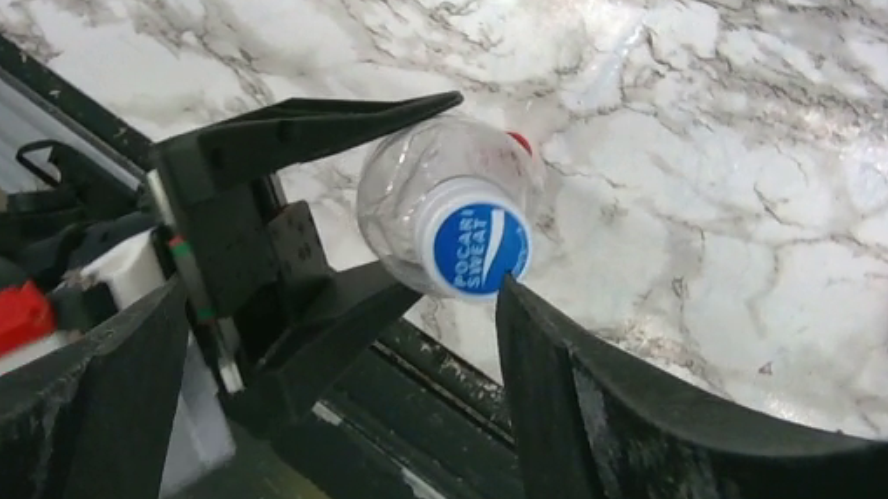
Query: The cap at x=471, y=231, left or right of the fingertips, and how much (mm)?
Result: Close to 32 mm right.
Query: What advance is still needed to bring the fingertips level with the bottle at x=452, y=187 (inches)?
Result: The bottle at x=452, y=187 is 1.5 in ahead.
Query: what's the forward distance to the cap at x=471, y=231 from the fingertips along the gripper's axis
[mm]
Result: 25 mm.
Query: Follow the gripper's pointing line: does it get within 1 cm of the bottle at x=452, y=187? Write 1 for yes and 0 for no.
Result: 0
